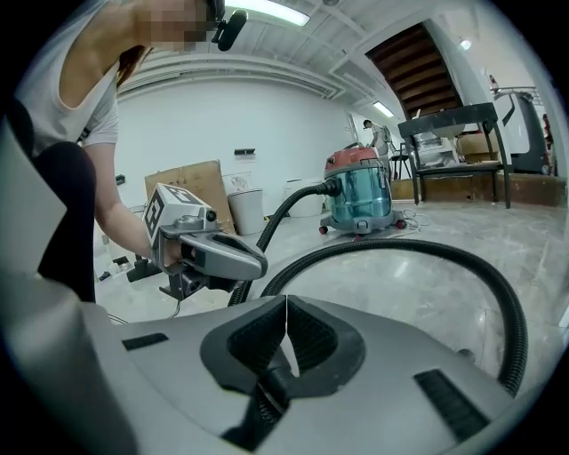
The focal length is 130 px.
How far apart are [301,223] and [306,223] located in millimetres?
55

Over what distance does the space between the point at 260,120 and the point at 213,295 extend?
2394 millimetres

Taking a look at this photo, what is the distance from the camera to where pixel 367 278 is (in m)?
0.321

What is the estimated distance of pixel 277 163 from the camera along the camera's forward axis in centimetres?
197.5

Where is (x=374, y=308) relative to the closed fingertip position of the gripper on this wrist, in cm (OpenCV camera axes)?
(18.7, 11.1, 11.5)

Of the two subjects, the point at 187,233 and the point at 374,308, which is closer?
the point at 187,233

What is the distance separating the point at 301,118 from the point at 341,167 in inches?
94.53

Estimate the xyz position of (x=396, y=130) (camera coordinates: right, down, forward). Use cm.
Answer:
(445.5, -397.3, 376.0)

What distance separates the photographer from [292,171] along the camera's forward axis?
2.097 m

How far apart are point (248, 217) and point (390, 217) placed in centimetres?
110.0

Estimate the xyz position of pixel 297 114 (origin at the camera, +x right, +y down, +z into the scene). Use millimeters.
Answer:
(203, -2136, 2059)

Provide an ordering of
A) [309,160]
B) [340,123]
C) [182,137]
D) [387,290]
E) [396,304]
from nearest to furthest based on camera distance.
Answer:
[396,304], [387,290], [182,137], [309,160], [340,123]

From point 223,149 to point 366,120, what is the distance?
3.385 meters

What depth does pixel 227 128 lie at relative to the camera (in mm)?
1583

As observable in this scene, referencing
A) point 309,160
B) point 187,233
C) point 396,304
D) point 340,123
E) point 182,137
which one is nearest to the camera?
point 187,233

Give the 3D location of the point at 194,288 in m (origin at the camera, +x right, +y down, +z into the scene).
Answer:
(-0.136, 0.089, 0.166)

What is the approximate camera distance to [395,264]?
1.108 ft

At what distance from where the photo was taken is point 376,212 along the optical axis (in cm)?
52.2

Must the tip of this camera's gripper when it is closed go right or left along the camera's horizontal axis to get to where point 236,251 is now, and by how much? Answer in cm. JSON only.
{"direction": "left", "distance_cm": 4.9}

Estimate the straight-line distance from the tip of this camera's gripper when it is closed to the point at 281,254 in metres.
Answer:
0.522

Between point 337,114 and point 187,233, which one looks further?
point 337,114

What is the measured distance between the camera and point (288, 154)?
2.044 metres

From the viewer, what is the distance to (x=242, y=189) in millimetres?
1300

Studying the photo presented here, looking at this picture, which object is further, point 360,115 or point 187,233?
point 360,115

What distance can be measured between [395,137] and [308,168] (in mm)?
5007

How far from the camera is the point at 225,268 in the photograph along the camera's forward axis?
13.2 centimetres

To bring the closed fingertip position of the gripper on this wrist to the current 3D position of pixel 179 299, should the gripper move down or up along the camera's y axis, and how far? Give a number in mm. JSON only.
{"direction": "down", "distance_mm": 55}
